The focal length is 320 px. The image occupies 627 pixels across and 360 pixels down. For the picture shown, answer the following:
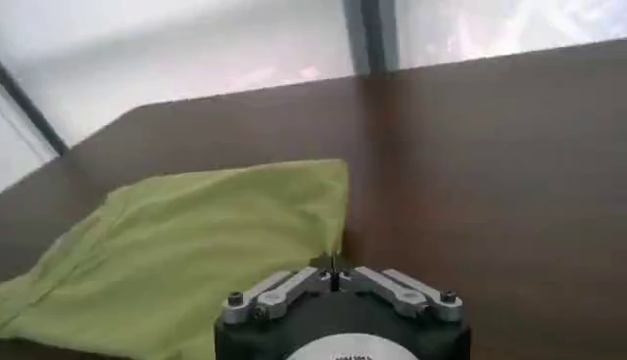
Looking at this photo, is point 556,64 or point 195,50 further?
point 195,50

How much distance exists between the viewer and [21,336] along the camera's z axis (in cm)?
23.6

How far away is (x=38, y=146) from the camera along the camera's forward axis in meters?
1.11

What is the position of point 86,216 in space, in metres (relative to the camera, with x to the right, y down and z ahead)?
(-0.264, 0.037, 0.364)

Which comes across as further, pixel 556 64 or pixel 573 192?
pixel 556 64

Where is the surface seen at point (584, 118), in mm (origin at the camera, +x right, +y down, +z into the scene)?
(260, -63, 305)

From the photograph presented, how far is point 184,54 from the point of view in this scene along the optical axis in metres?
0.78

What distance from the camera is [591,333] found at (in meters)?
0.16

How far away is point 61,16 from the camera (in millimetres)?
795

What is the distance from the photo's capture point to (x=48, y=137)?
1.08 meters

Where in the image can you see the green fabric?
(197, 254)

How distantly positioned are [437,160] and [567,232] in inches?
4.73

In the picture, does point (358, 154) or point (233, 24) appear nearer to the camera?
point (358, 154)

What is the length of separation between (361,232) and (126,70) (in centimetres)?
87.1

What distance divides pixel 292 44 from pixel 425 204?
0.57 meters

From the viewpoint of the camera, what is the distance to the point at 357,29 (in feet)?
2.18

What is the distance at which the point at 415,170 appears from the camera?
0.30 metres

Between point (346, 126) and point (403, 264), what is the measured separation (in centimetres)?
22.7
